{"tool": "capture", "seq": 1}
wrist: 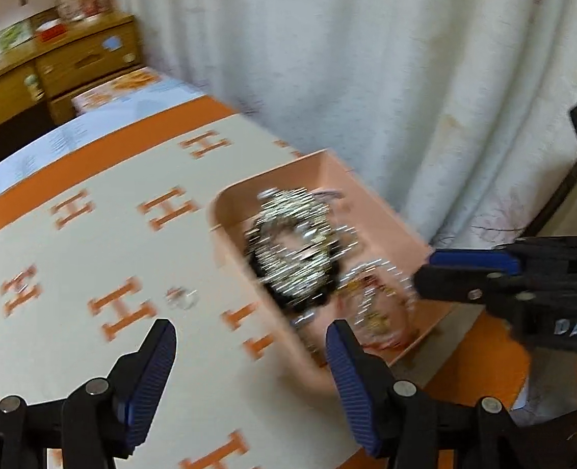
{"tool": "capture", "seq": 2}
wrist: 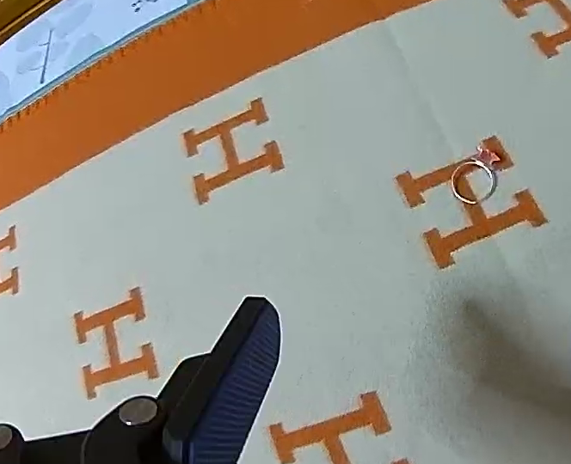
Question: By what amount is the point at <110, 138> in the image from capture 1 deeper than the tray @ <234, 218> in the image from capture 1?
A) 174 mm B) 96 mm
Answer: B

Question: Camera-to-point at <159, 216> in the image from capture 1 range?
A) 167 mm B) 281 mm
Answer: B

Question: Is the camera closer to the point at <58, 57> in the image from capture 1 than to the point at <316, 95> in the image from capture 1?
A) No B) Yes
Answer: A

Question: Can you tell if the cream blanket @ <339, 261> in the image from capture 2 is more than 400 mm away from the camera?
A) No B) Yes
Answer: A

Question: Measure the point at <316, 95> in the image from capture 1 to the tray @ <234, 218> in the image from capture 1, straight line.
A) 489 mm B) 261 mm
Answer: B

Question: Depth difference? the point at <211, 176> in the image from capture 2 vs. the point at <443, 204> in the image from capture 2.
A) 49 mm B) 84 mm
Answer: A

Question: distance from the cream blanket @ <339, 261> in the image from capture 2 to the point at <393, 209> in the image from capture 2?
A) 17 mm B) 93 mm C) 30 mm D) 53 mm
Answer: C

